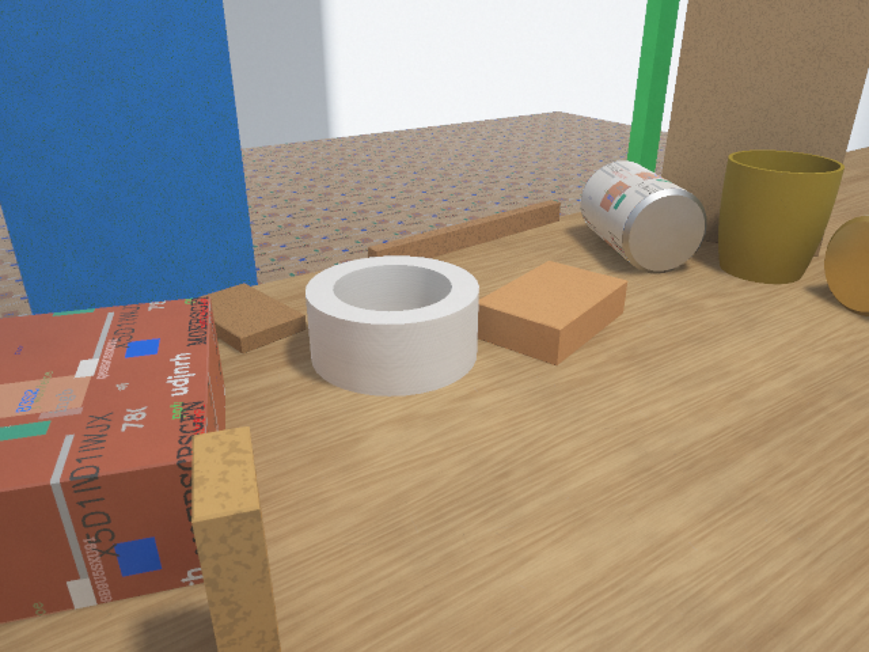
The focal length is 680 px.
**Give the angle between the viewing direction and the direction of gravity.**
64°

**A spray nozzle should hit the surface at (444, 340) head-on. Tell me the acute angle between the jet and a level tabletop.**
0°

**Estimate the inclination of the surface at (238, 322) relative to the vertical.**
90°

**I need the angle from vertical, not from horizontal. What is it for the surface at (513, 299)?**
90°

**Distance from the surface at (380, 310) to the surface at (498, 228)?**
22 cm

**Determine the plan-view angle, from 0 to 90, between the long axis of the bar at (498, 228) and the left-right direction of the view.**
39°

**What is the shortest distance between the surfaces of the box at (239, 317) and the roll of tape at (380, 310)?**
2 cm

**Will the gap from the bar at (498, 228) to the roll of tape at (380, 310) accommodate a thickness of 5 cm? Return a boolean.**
true

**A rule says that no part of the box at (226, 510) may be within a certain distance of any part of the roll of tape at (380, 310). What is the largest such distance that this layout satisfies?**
16 cm

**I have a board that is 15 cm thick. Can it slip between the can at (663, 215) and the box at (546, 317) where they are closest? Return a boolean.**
false

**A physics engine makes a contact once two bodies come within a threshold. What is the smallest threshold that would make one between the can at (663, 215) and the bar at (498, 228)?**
5 cm

